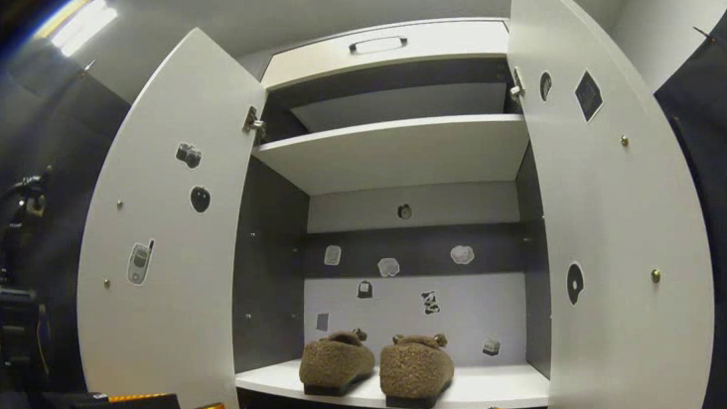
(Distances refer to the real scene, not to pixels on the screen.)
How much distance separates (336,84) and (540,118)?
401 millimetres

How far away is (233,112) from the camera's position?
49.5 centimetres

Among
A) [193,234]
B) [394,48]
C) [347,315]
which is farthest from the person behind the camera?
[347,315]

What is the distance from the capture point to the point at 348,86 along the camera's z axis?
60.7 cm

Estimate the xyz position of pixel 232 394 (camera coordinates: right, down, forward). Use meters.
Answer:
(-0.214, 0.309, 0.371)

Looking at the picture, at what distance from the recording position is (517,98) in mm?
440

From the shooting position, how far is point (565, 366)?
232mm

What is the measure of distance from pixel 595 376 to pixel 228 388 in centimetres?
47.2

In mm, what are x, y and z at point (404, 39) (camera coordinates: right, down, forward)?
(65, -375, 543)

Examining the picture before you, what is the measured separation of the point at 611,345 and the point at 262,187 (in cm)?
59.5

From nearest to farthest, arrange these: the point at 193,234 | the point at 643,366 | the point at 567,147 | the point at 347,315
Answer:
the point at 643,366
the point at 567,147
the point at 193,234
the point at 347,315

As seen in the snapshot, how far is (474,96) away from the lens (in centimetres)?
61.8

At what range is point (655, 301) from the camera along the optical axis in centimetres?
11.3

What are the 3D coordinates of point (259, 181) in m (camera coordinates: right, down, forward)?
(-0.197, -0.056, 0.582)

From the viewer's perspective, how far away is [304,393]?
0.332m

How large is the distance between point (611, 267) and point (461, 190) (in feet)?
1.780

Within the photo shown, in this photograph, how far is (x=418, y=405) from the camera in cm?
28.7

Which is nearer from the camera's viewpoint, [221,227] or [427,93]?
[221,227]

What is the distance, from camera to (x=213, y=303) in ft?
1.309

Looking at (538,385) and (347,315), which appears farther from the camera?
(347,315)

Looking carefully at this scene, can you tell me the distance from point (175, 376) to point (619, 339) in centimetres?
45.8

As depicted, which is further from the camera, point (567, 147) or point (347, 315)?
point (347, 315)

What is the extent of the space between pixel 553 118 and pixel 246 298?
535 millimetres
